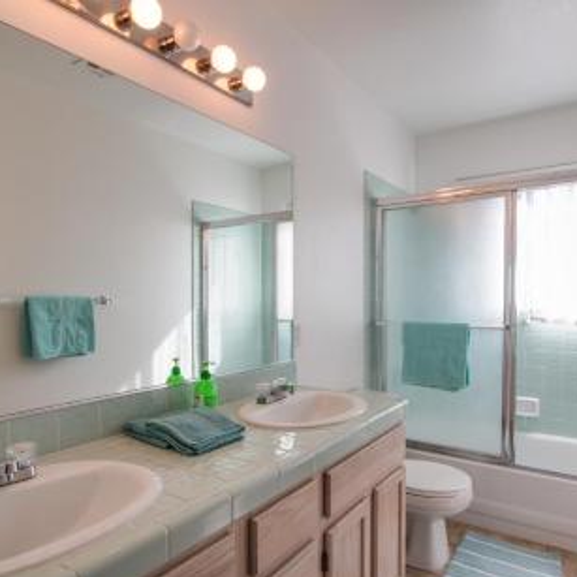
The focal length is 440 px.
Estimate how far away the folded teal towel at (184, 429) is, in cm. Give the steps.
Edges: (136, 439), (238, 422)
True size ≈ 27.8 cm
Size in pixels = √((238 - 136)² + (439 - 422)²) = 103 px
Distance = focal length × true size / size in pixels = 440 × 27.8 / 103 = 118.8 cm
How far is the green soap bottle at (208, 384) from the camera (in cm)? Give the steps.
Edges: (206, 361), (206, 407)
True size ≈ 15.7 cm
Size in pixels = 407 - 361 = 46 px
Distance = focal length × true size / size in pixels = 440 × 15.7 / 46 = 150.2 cm
